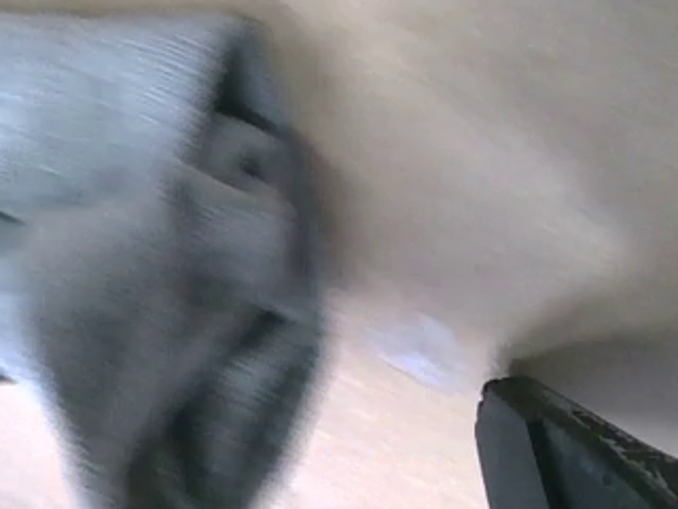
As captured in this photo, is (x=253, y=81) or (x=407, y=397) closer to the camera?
(x=253, y=81)

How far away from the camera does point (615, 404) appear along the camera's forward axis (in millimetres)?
144

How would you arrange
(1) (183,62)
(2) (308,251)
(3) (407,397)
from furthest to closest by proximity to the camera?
1. (3) (407,397)
2. (2) (308,251)
3. (1) (183,62)

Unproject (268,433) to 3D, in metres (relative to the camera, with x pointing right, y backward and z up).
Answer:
(-0.011, -0.137, -0.027)

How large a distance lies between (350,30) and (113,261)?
4.3 cm

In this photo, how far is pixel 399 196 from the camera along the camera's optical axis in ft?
0.45

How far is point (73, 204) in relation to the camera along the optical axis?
0.13 meters

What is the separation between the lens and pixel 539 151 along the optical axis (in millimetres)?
120

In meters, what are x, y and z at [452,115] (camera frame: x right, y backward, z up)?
(0.015, -0.122, 0.018)

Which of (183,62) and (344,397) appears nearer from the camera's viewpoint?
(183,62)

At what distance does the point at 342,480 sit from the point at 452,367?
5.5 cm

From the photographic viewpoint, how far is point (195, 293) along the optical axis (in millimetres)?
121

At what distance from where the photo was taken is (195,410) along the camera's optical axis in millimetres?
128

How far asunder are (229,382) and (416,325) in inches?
1.44

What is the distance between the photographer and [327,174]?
0.456ft

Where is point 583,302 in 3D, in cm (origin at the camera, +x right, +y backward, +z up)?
(3.5, -13.3, -0.7)

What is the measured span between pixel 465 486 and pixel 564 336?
0.05 meters

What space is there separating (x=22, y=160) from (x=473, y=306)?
7.3cm

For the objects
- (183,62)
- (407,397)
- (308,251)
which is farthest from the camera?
(407,397)

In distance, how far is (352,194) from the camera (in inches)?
5.49

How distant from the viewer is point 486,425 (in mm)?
157

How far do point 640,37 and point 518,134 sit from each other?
0.02m

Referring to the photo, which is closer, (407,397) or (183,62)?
(183,62)
